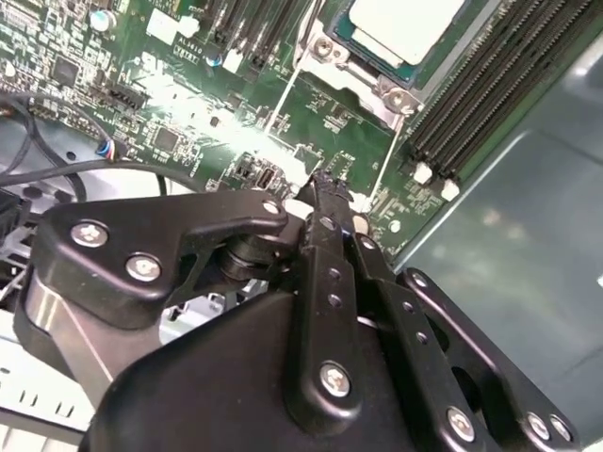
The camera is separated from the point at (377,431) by 6.5 centimeters.
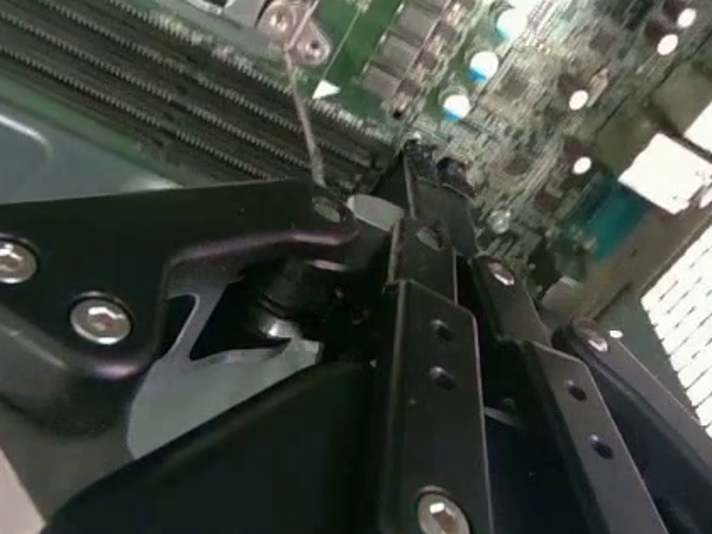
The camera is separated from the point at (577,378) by 9.6 centimeters.
